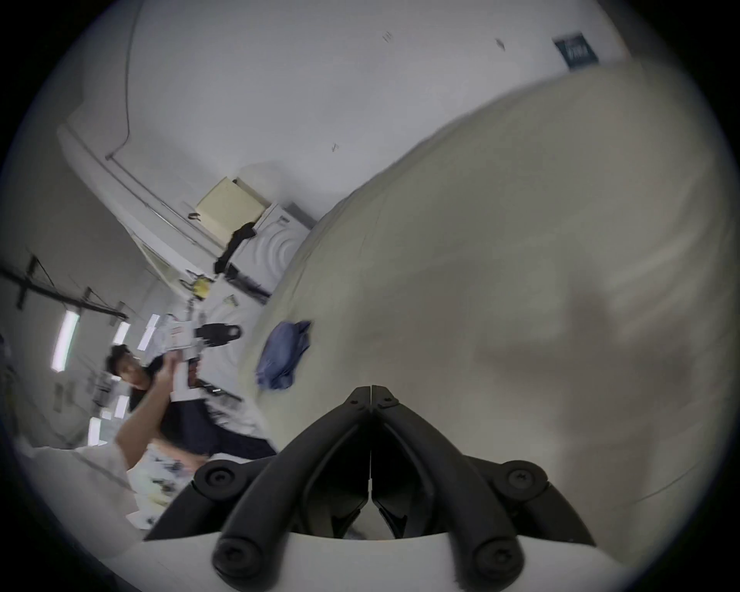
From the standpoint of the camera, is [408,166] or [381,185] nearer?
[408,166]

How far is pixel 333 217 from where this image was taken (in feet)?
3.609

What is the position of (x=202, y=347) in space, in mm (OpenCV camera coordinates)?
(-427, 129, 444)

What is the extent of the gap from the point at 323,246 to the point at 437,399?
81.1 centimetres

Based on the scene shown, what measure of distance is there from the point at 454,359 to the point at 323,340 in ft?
0.978

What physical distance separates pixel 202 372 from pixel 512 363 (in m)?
1.346

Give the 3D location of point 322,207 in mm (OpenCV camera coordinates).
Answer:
(-350, -644, 1486)

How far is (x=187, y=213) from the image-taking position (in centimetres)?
160.1

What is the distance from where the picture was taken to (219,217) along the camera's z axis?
127.7 cm

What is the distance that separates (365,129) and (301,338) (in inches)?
40.08

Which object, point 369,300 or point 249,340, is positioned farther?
point 249,340

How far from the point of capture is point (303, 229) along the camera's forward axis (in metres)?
1.510

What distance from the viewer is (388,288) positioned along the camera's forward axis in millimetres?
378

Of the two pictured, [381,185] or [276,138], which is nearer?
[381,185]

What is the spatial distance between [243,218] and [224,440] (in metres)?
1.486

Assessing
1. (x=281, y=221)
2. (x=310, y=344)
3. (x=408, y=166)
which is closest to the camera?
(x=310, y=344)

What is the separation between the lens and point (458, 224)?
0.330 metres

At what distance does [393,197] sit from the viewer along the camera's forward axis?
629 millimetres

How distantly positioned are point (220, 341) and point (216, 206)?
1347mm

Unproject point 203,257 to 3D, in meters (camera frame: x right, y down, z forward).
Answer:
(-1.620, -0.381, 1.705)

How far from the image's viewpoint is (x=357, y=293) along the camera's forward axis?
17.71 inches

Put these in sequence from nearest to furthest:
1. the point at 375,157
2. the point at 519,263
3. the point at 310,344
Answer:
the point at 519,263 → the point at 310,344 → the point at 375,157

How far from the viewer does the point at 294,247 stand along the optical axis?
4.733 feet
